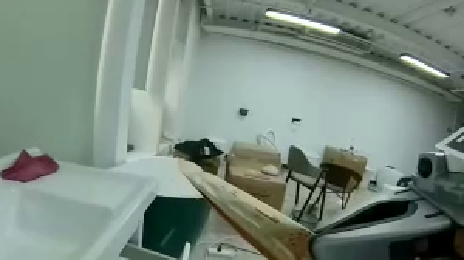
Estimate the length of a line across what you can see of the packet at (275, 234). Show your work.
Physical span: about 3.6 cm
Edge pixels: (261, 252), (290, 218)
Span in the image = sqrt((290 - 261)^2 + (252 - 218)^2) = 45 px
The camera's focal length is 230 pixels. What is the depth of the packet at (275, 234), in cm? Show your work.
Depth = focal length * physical span / span in the image = 230 * 3.6 / 45 = 18.4 cm
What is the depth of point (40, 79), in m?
0.93
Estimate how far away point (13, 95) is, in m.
0.77
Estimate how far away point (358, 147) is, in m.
4.61
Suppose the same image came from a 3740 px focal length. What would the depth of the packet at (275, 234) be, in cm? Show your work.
Depth = focal length * physical span / span in the image = 3740 * 3.6 / 45 = 299.2 cm
